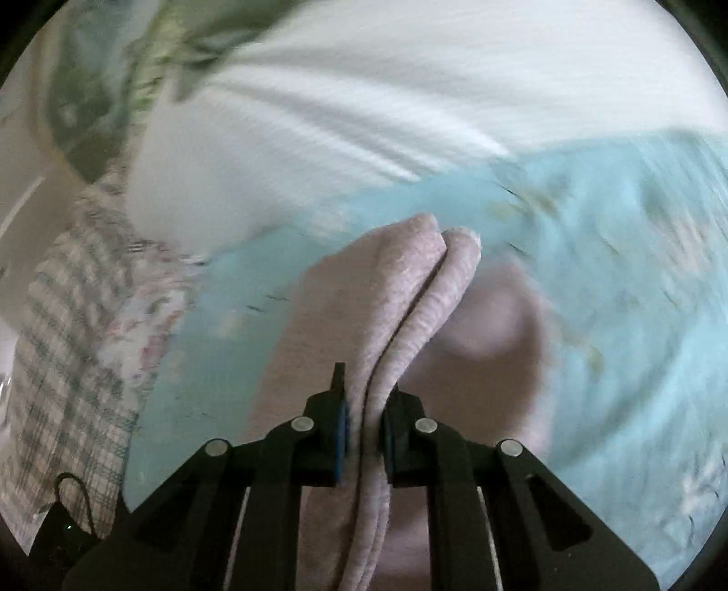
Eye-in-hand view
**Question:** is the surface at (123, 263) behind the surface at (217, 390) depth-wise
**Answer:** yes

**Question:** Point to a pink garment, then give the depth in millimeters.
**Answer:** (410, 291), 114 mm

